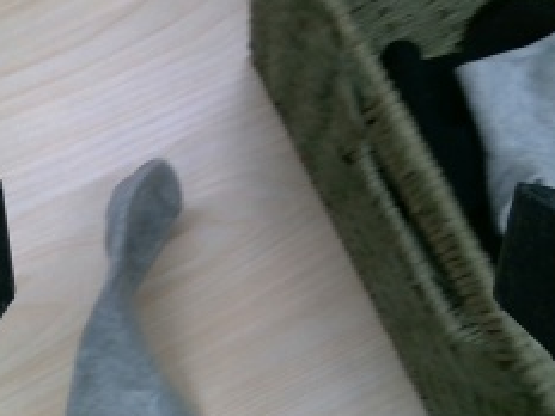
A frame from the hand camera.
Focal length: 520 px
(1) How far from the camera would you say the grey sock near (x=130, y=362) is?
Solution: about 0.242 m
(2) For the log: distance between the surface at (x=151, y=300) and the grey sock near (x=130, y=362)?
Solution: about 0.032 m
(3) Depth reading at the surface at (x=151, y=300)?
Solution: about 0.258 m
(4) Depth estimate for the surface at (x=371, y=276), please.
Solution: about 0.250 m
